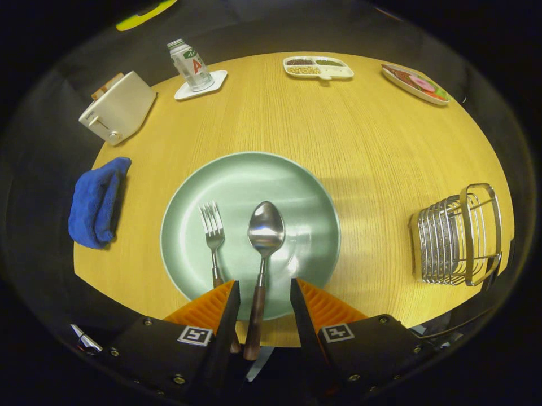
- Estimate the distance between the camera and the surface at (381, 286). [centimetres] Digits only.
= 17.1
- Estimate the distance between the camera and the surface at (393, 245). [centimetres] Digits only.
= 18.4
- Estimate the distance between the camera and the surface at (325, 117). [centimetres] Digits only.
= 24.9
